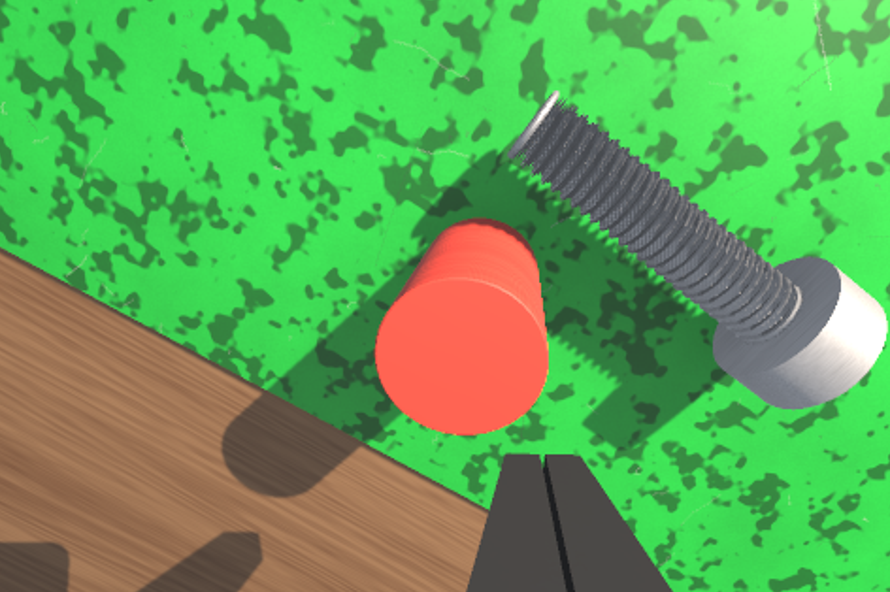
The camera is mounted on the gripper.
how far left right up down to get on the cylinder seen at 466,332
left by 12 mm, up by 15 mm
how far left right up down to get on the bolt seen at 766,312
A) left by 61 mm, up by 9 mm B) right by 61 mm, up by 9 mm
B
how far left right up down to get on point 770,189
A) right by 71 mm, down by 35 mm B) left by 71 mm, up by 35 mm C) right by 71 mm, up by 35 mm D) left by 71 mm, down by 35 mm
C
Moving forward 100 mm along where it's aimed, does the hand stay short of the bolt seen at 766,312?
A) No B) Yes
A
